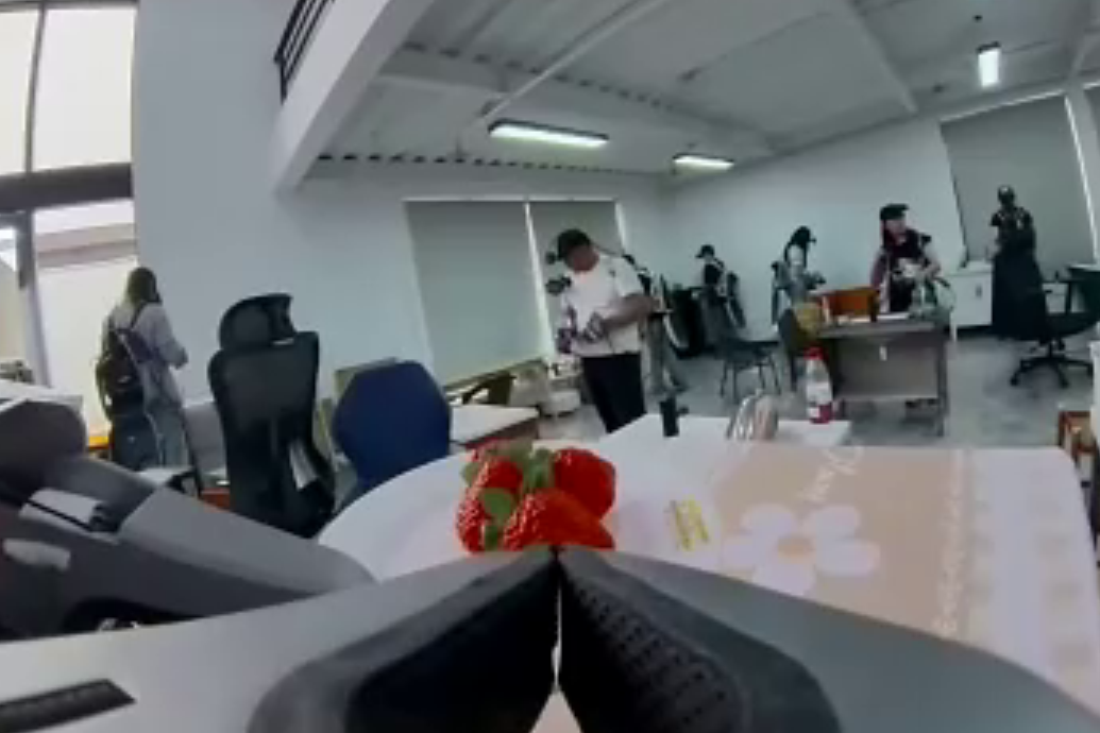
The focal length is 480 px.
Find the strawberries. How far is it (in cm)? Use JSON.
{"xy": [537, 508], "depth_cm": 15.1}
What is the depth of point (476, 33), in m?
2.62
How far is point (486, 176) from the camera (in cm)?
509.3
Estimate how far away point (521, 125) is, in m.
3.44
